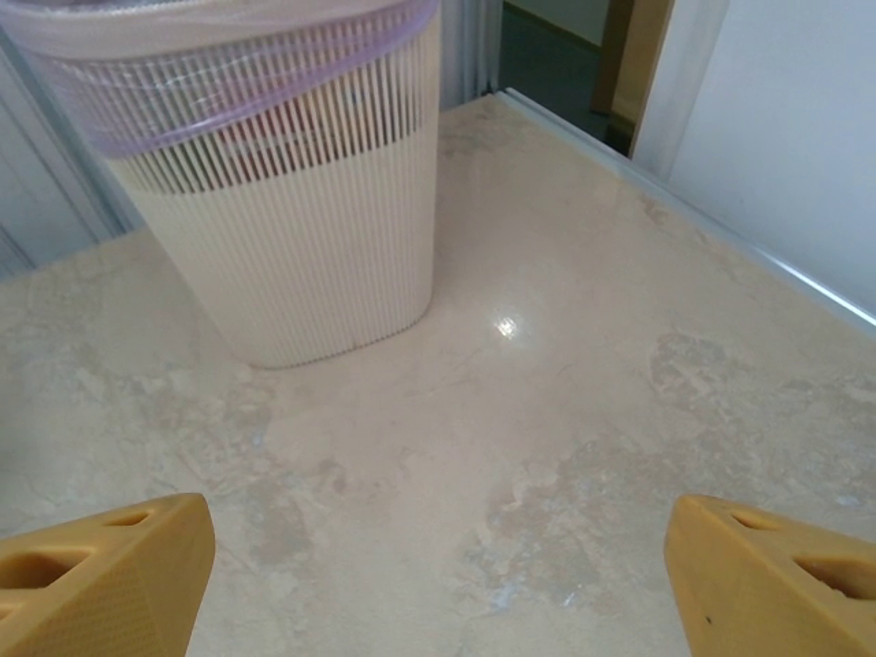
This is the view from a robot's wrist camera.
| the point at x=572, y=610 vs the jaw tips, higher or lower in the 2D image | lower |
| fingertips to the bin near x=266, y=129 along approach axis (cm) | 25.0 |
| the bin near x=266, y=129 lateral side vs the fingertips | left |
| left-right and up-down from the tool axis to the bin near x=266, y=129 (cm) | left by 9.9; up by 3.5 |
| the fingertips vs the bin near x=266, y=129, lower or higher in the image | lower |
